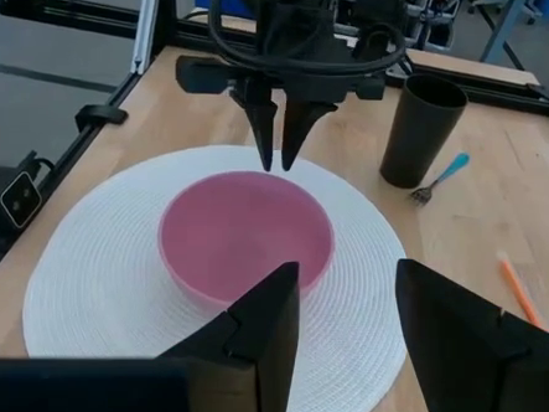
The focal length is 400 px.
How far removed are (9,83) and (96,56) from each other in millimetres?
456

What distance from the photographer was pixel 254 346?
0.200 ft

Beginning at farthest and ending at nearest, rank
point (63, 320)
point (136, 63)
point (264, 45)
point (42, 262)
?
point (136, 63) → point (42, 262) → point (63, 320) → point (264, 45)

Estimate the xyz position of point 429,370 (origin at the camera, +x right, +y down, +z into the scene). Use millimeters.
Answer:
(33, 34, 81)

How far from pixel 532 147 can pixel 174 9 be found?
2.104 feet

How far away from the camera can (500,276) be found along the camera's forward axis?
1.411 ft

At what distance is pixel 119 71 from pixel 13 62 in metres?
0.52

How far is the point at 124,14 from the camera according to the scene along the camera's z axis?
2.410 ft

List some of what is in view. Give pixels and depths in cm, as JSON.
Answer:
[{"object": "pink bowl", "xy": [244, 235], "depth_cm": 40.4}, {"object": "orange stick", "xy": [514, 286], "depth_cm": 41.9}, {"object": "blue-handled fork", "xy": [443, 178], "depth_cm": 53.6}, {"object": "black cup", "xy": [424, 129], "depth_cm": 44.9}]

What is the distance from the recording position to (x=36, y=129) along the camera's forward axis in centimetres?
179.6

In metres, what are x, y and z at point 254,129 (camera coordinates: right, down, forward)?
(-0.017, -0.068, 0.362)

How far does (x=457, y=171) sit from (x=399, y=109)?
16.1 cm

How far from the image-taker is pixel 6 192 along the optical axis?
0.39 m

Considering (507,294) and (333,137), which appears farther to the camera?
(333,137)

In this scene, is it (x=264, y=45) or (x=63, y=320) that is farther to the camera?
(x=63, y=320)

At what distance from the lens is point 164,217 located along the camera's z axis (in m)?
0.35

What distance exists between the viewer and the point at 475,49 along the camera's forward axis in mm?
2900

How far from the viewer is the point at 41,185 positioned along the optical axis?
45.3 centimetres
